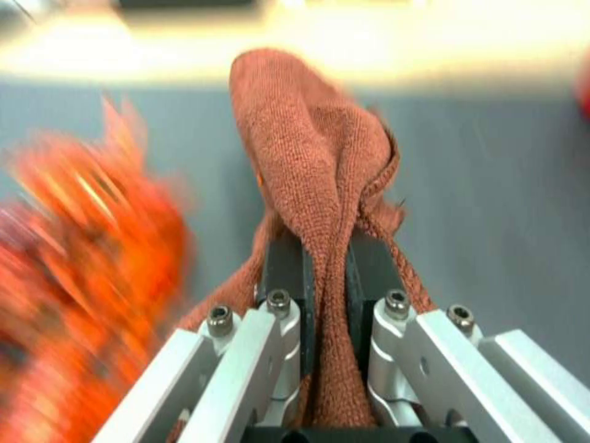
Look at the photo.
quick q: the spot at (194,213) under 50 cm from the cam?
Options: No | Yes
Yes
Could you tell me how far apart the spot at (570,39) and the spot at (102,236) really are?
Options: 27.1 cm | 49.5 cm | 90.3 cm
49.5 cm
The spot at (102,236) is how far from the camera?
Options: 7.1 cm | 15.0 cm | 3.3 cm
15.0 cm
